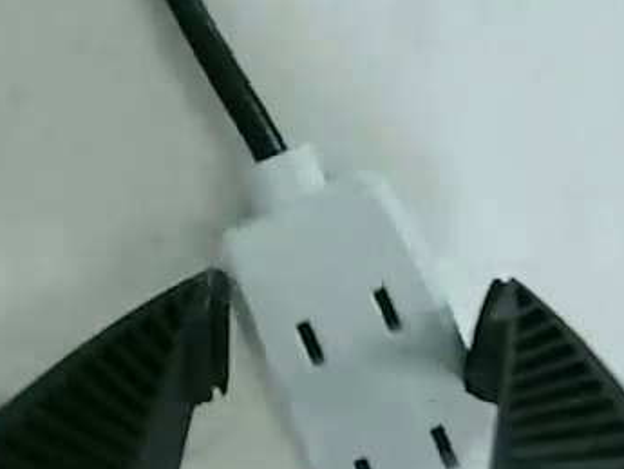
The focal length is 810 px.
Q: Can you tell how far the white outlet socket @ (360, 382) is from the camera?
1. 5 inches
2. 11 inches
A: 1
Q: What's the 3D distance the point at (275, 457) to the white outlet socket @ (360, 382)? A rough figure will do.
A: 1 inch
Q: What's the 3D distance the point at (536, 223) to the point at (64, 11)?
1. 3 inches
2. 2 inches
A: 1
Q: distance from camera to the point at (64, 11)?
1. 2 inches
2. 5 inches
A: 2
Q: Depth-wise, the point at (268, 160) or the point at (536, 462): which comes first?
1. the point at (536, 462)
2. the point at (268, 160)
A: 1
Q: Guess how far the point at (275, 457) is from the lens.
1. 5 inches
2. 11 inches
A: 1
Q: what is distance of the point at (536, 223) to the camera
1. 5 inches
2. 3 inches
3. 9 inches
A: 1
